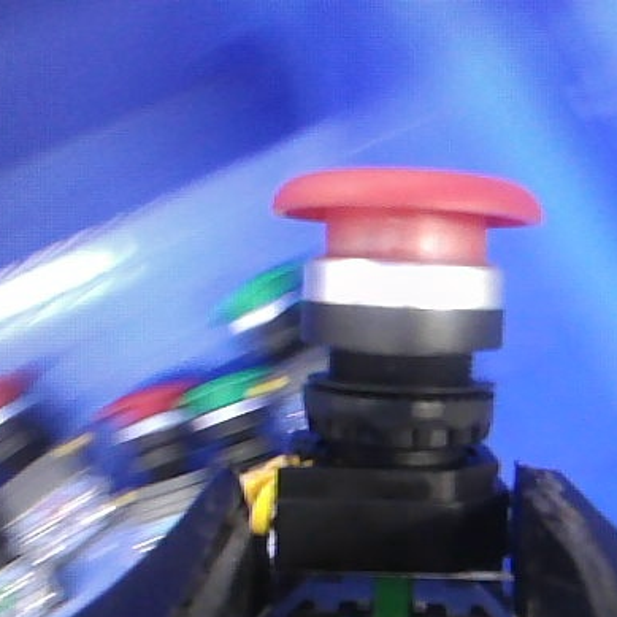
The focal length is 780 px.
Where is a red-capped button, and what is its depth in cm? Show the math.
Position in the image: (390, 214)
Edge pixels: (273, 206), (534, 223)
Size in pixels = sqrt((534 - 273)^2 + (223 - 206)^2) = 262 px
Actual size ≈ 3.7 cm
Depth = focal length * actual size / size in pixels = 780 * 3.7 / 262 = 11.0 cm
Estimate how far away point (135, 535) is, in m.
0.309
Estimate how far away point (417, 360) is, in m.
0.108
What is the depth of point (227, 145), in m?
0.376
